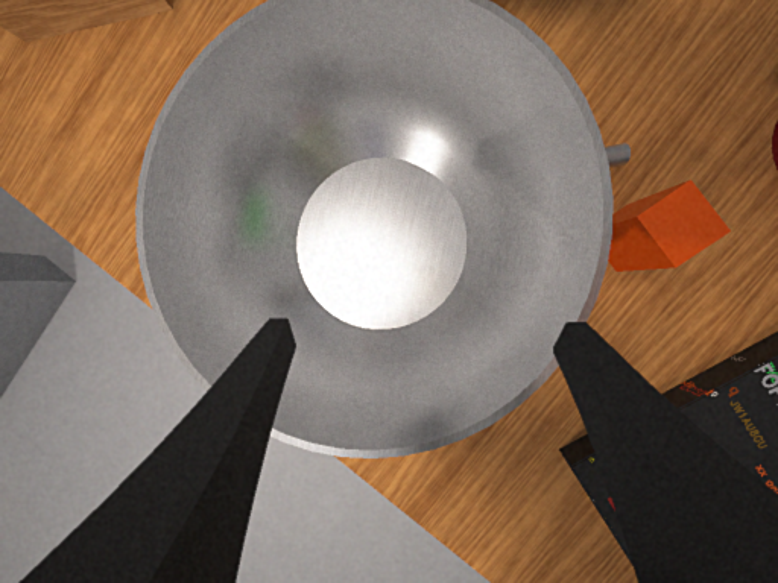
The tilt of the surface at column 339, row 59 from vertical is 21 degrees.
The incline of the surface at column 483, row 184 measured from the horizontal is 44 degrees.
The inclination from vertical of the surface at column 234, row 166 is 26 degrees.
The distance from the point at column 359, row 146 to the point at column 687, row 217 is 20 centimetres.
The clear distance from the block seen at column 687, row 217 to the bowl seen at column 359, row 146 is 4 centimetres.
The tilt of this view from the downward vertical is 6 degrees.
